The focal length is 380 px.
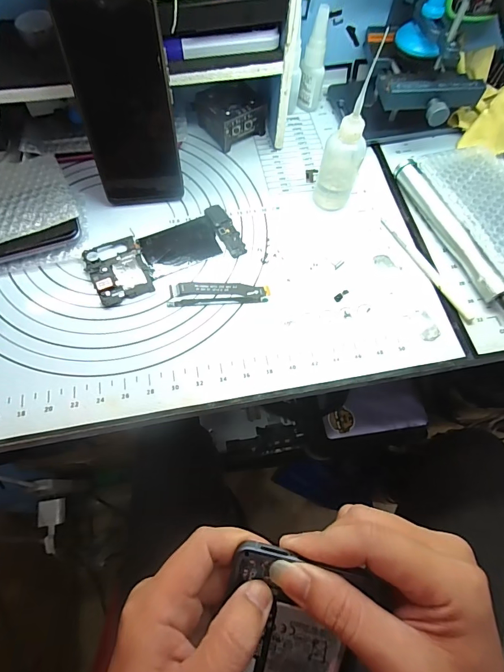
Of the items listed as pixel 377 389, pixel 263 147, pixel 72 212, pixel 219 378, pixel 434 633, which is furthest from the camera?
pixel 377 389

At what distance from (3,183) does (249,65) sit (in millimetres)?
253

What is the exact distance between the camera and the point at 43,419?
0.977 ft

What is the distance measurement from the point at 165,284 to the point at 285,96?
0.217 metres

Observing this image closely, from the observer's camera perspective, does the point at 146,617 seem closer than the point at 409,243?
Yes

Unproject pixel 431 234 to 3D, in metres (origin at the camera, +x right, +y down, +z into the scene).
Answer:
(0.181, -0.102, 0.384)

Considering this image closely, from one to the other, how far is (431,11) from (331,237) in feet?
0.763

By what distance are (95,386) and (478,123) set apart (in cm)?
47.7

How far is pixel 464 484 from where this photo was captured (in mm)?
497

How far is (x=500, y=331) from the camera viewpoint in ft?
1.132

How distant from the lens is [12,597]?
1.952 feet

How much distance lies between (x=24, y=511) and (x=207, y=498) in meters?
0.319

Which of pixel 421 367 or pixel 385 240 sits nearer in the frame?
pixel 421 367

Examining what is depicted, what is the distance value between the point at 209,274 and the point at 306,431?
516 mm

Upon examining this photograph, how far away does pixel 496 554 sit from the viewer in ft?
1.508

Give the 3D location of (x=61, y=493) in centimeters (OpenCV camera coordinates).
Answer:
(-33.7, 28.0, 67.9)

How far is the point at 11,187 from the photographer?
0.359 meters

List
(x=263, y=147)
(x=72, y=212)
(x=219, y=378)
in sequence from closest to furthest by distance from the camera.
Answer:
(x=219, y=378) → (x=72, y=212) → (x=263, y=147)

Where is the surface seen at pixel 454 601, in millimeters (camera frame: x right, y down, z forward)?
(89, 117, 168)

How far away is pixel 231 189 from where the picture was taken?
1.317ft

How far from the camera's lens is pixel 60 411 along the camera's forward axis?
30.1 centimetres

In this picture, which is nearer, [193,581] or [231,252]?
[193,581]

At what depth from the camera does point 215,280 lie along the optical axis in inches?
14.07
